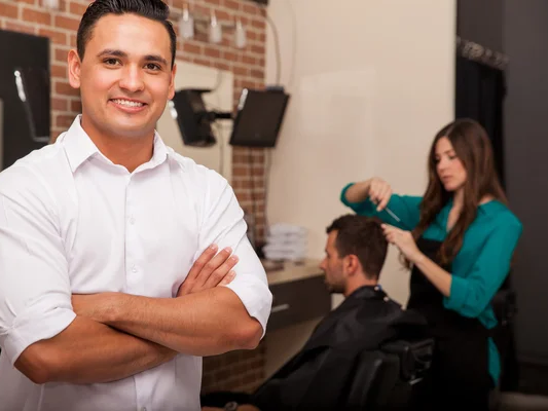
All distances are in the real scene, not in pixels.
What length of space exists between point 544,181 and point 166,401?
2564 mm

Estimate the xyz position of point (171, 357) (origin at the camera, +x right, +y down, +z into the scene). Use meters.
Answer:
(-0.21, 0.31, 1.38)

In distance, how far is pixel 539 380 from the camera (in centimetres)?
337

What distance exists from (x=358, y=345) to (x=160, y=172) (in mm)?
1194

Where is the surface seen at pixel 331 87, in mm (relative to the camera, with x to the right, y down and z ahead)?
(340, -695, 3983)

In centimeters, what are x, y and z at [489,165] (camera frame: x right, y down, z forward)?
(87, -16, 273)

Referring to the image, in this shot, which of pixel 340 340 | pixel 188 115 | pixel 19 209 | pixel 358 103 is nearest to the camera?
pixel 19 209

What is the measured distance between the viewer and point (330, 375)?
2.35 m

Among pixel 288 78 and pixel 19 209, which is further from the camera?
pixel 288 78

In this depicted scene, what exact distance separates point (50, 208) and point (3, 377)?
402mm

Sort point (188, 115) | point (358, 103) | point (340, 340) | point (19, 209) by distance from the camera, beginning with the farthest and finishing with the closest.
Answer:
point (358, 103), point (188, 115), point (340, 340), point (19, 209)

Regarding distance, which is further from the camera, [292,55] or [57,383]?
[292,55]

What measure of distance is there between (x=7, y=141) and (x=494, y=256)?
2.03 meters

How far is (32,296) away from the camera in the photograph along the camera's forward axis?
1217 mm

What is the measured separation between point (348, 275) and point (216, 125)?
154 cm

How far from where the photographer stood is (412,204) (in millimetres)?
3112

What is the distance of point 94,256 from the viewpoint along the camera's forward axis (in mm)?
1357

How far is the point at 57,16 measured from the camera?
9.84ft

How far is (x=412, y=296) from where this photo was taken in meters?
2.84

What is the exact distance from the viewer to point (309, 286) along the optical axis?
3722 mm

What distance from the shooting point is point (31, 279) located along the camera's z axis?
4.03 ft

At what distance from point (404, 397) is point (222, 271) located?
3.82 feet

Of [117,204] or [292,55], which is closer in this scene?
[117,204]
